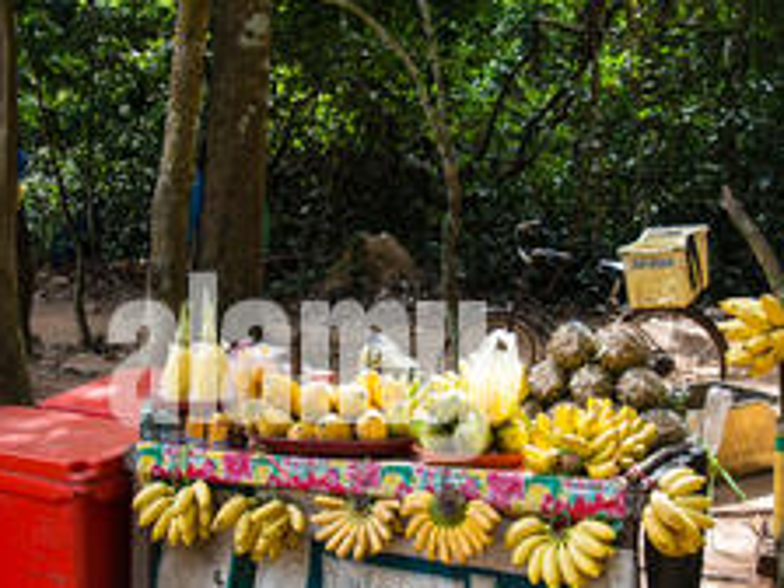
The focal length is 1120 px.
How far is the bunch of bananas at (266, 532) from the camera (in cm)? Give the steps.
Opposite edges: (212, 527), (308, 527)
Actual span: about 28.9 cm
Span in the image = 308 - 212 = 96 px
Depth = focal length * actual span / span in the image = 1120 * 28.9 / 96 = 337.2 cm
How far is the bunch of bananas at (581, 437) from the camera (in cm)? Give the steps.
Opposite edges: (524, 429), (656, 440)
Actual span: about 37.9 cm
Span in the image = sqrt((656 - 524)^2 + (440 - 429)^2) = 132 px
Depth = focal length * actual span / span in the image = 1120 * 37.9 / 132 = 321.6 cm
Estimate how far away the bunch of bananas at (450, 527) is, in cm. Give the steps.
Opposite edges: (402, 522), (500, 522)
Actual span: about 27.7 cm
Span in the image = 500 - 402 = 98 px
Depth = focal length * actual span / span in the image = 1120 * 27.7 / 98 = 316.6 cm
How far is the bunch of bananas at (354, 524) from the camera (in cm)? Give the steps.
Opposite edges: (310, 523), (398, 523)
Actual span: about 26.0 cm
Span in the image = 398 - 310 = 88 px
Depth = focal length * actual span / span in the image = 1120 * 26.0 / 88 = 330.9 cm
